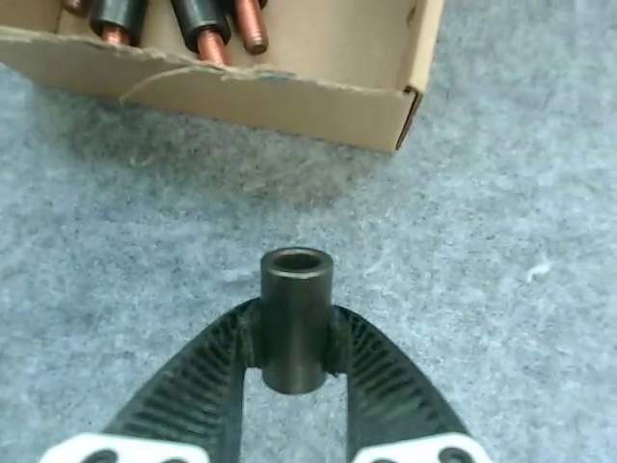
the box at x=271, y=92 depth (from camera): 0.134 m
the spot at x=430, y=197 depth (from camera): 0.167 m
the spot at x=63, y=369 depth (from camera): 0.165 m
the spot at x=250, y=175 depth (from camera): 0.172 m
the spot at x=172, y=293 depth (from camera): 0.167 m
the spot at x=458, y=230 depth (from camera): 0.165 m
